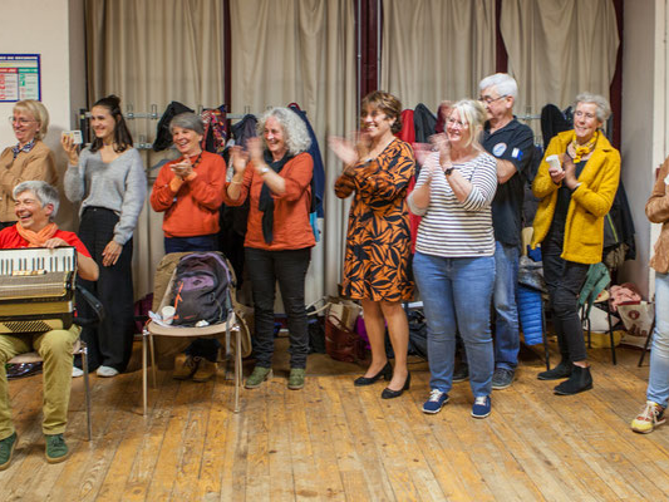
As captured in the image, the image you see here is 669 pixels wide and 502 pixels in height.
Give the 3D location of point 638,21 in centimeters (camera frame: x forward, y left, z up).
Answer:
(520, -205, 155)

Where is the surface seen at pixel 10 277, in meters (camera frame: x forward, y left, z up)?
(3.24, 1.27, -0.11)

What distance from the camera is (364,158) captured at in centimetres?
370

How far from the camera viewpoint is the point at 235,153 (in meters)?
3.95

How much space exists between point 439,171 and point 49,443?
192 centimetres

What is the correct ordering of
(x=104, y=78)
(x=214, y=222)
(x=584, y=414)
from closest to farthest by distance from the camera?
(x=584, y=414) < (x=214, y=222) < (x=104, y=78)

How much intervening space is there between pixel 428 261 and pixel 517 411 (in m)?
0.84

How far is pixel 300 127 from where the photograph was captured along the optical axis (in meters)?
4.02

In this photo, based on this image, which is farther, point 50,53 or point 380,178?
point 50,53

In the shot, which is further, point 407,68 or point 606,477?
point 407,68

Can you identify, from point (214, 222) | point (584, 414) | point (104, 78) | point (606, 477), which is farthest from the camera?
point (104, 78)

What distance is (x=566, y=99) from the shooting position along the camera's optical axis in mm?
5424

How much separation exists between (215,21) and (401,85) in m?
1.30

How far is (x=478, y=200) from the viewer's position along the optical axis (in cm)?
328

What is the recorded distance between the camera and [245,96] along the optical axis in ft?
17.5

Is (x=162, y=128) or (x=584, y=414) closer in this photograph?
(x=584, y=414)

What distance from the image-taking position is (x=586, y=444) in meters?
3.16

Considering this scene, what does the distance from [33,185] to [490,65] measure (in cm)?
325

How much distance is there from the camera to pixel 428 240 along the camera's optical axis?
344cm

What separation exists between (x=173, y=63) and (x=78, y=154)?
3.43 ft

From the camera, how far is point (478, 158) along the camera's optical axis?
3.38m

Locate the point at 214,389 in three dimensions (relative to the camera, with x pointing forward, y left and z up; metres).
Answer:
(4.11, 0.61, -0.71)

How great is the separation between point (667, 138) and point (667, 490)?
291cm
